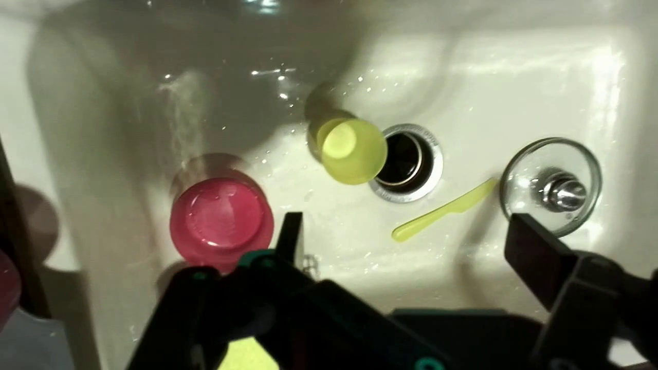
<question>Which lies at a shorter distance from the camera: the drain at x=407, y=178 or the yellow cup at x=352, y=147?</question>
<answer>Should be the yellow cup.</answer>
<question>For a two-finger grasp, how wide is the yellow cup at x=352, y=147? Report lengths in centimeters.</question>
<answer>Looks like 7.5cm.</answer>
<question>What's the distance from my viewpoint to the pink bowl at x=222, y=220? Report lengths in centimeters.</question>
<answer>It's about 46.4cm away.</answer>
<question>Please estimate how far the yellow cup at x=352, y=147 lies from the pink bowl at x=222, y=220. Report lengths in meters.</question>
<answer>Looks like 0.184m.</answer>
